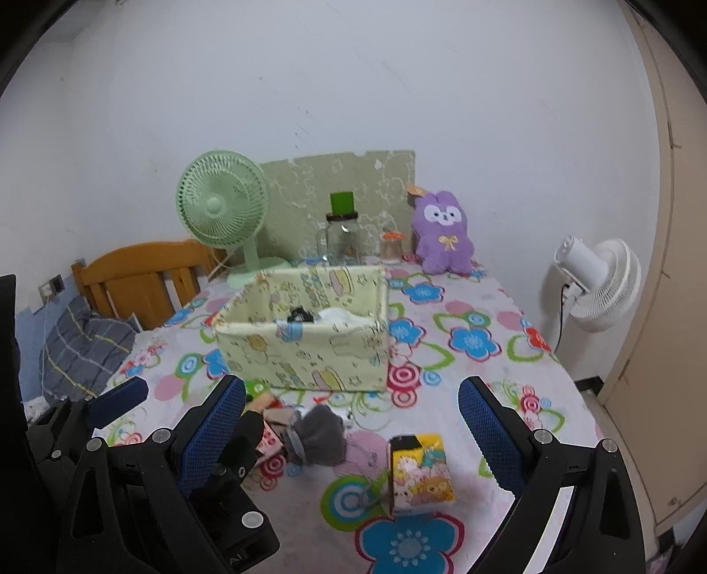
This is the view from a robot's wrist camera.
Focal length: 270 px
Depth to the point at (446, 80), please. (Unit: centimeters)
Roughly 48.8 centimeters.

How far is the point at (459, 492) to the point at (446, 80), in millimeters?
Approximately 806 millimeters.

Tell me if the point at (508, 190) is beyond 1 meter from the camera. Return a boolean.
false

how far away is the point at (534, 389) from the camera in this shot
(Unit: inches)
Estimated at 10.4 inches.

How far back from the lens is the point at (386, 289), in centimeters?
It's 32.6 centimeters away.

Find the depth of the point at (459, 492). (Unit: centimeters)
I'd say 17.9 centimeters.

